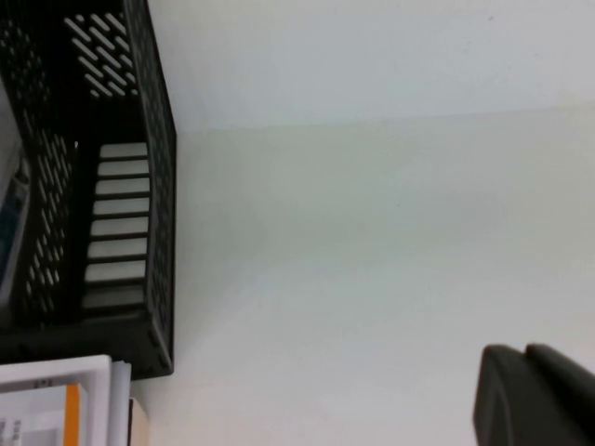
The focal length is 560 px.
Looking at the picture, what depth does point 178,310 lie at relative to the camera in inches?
18.49

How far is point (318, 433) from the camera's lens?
1.358ft

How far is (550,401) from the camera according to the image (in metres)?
0.091

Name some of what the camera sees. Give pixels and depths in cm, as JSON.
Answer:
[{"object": "stand", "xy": [159, 140], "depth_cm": 46.8}, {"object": "bare white table", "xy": [373, 232], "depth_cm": 52.1}]

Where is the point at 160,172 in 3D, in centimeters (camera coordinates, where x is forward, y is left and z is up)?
(46.0, 11.0, 5.1)

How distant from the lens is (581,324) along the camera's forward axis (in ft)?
1.541

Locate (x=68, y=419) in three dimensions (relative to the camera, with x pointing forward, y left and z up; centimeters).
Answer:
(34.0, 13.6, -11.0)

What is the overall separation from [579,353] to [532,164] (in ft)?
0.676

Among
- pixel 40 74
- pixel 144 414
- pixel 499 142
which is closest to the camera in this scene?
pixel 144 414

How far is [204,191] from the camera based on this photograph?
0.546 meters

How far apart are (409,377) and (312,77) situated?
0.985 feet

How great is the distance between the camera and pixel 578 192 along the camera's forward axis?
21.86 inches

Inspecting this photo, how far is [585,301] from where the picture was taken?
0.483m

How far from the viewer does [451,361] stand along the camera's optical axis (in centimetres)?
44.9

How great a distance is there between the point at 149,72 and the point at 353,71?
20.5 centimetres

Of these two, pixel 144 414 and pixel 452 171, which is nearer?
pixel 144 414

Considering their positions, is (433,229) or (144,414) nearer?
(144,414)

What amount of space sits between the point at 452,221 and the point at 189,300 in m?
0.252
